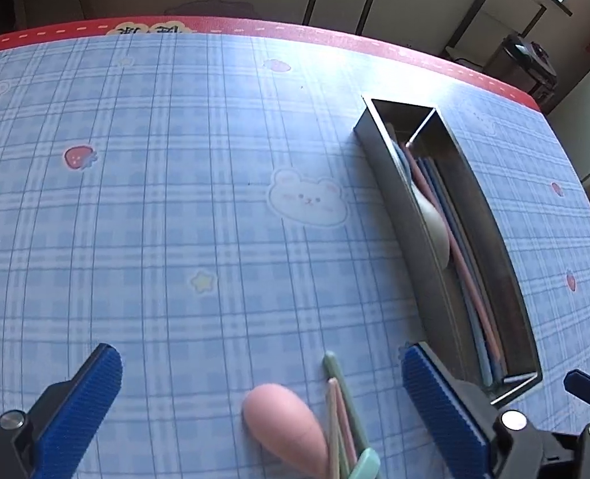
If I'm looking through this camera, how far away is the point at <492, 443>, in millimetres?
roughly 61 millimetres
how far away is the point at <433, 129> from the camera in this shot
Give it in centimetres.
roughly 34 centimetres
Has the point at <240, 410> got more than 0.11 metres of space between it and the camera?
yes
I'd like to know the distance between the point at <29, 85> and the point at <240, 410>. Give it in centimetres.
roughly 36 centimetres
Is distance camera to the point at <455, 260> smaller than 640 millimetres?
yes
